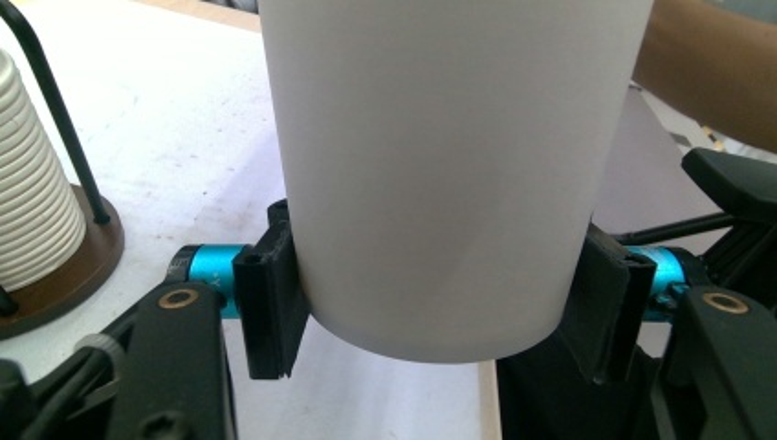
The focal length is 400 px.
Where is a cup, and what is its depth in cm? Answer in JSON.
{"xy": [449, 175], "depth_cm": 5.9}
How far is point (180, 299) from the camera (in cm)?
6.6
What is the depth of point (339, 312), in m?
0.08
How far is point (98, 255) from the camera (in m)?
0.22
